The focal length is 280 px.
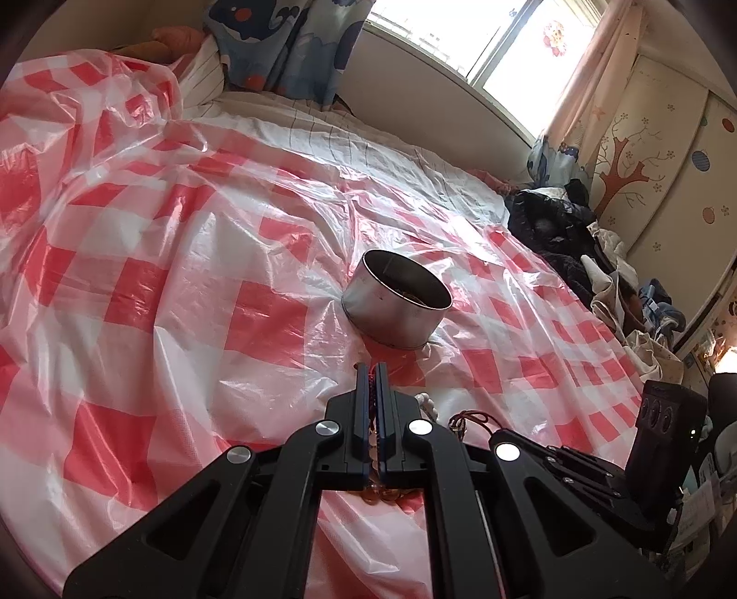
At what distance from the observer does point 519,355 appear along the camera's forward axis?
33.0cm

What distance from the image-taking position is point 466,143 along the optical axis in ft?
3.618

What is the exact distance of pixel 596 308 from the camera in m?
0.579

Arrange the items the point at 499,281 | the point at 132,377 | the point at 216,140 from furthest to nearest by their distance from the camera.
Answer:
the point at 499,281 > the point at 216,140 > the point at 132,377

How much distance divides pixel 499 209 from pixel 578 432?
3.047 ft

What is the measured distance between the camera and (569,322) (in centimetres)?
50.5

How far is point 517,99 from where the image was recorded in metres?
1.042

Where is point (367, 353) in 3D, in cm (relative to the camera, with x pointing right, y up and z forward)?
(0.1, -4.2, 22.3)

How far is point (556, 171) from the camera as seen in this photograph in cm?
100.4

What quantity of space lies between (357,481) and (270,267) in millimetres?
179

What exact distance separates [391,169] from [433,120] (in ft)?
1.735

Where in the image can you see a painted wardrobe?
(653, 152)

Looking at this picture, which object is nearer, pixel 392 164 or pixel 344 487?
pixel 344 487

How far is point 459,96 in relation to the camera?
3.108 ft

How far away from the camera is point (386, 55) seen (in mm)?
776

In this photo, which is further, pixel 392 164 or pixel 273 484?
pixel 392 164

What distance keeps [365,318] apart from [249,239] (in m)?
0.118

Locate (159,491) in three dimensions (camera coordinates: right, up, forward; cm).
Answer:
(-9.8, -9.0, 8.4)
